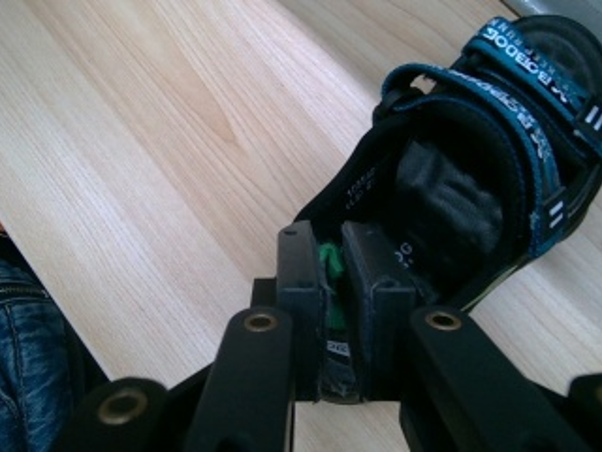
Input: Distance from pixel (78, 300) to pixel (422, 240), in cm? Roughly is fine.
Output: 17 centimetres.
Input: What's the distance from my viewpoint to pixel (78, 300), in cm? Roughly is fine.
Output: 20 centimetres.
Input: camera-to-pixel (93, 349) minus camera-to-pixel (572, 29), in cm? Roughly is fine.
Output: 3 centimetres.
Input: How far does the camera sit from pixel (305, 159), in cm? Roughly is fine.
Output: 21 centimetres.
